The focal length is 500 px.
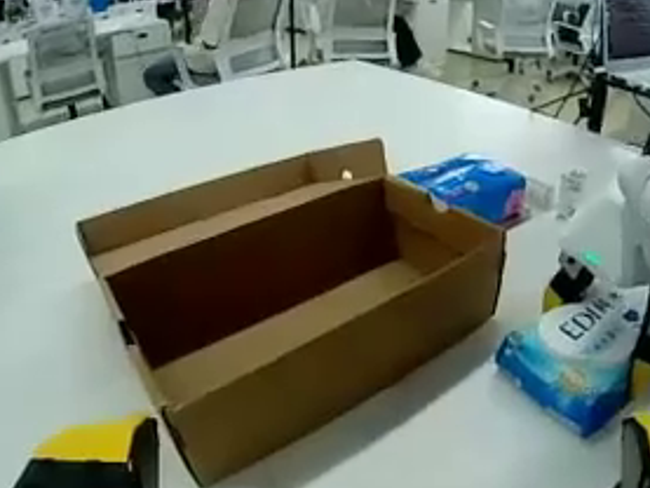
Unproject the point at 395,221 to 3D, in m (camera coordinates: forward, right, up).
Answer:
(0.495, 0.071, 0.022)

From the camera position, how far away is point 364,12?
9.555 ft

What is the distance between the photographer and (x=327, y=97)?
1.055 m

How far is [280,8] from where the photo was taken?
2375 mm

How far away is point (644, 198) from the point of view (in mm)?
209

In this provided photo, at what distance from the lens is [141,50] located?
2.871 m

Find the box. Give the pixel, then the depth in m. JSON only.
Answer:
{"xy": [296, 296], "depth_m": 0.464}

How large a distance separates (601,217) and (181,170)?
64.1cm

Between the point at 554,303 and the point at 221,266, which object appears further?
the point at 221,266

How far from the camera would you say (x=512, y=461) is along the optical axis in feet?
1.005

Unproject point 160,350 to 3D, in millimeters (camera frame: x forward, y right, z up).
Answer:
(407, -143, -93)

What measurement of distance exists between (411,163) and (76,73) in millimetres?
2841

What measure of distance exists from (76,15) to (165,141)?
245.5 cm

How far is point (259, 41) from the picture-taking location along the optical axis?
7.911 feet

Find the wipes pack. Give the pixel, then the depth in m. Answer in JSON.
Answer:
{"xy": [573, 355], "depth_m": 0.308}

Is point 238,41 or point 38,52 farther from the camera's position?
point 38,52

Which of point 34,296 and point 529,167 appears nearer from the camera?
point 34,296

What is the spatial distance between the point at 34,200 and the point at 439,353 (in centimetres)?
65.0

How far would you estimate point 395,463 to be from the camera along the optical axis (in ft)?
1.040
